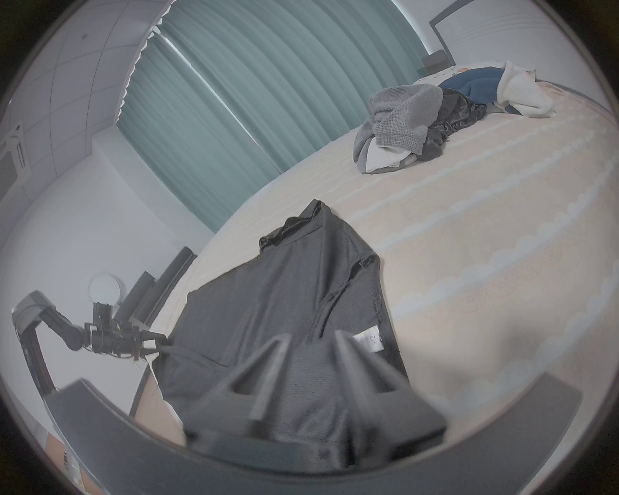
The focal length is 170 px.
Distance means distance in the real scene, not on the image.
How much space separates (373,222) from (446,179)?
0.119m

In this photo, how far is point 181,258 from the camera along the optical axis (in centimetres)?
200.0

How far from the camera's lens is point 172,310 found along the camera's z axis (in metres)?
0.561

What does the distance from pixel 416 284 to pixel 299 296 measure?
12.7cm

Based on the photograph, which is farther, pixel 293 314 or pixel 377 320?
pixel 293 314

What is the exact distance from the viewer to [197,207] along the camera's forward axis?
2.175 meters

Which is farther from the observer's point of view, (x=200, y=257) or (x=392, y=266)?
(x=200, y=257)

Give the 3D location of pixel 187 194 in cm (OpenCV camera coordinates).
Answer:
(-174.1, -76.6, 201.5)

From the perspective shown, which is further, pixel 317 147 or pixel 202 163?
pixel 202 163

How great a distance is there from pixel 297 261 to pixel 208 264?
60.7 centimetres

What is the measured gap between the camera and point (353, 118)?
1167 mm

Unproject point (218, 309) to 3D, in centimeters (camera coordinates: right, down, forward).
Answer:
(-17.9, 12.1, 29.6)

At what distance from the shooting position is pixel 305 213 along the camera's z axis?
335 millimetres

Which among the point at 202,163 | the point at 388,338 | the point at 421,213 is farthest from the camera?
the point at 202,163

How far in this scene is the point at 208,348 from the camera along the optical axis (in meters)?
0.225

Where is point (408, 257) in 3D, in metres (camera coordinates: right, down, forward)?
(0.095, 0.009, 0.145)

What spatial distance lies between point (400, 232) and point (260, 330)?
0.661ft

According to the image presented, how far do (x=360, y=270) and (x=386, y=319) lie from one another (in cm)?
5.9

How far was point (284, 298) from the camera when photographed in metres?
0.209

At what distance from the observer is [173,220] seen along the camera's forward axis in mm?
1996

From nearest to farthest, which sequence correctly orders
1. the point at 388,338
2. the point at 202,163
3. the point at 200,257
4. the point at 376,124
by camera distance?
the point at 388,338 < the point at 376,124 < the point at 200,257 < the point at 202,163

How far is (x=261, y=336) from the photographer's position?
0.185 metres

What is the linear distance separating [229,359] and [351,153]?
0.628 meters
